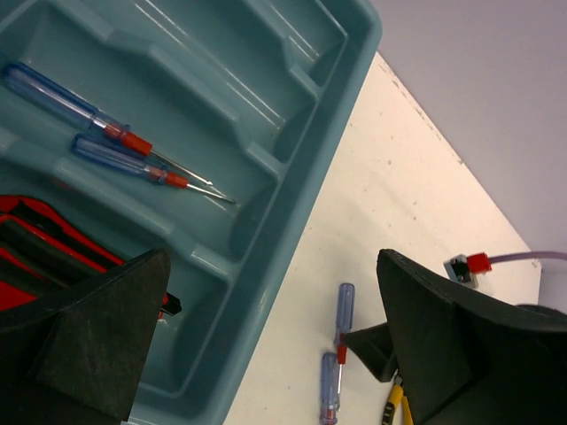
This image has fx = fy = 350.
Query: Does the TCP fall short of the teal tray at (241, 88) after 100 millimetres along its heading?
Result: yes
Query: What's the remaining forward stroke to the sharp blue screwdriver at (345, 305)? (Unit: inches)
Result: Moving straight along its axis, the tool tip reaches the level of the sharp blue screwdriver at (345, 305) after 4.6 inches.
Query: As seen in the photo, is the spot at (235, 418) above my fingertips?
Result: No.
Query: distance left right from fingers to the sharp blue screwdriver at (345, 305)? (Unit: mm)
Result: Relative to the jaws, the side-to-side position of the sharp blue screwdriver at (345, 305) is 85 millimetres to the right.
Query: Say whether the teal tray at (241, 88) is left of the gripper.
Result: yes
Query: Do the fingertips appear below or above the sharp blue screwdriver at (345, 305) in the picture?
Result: The fingertips appear above the sharp blue screwdriver at (345, 305) in the picture.
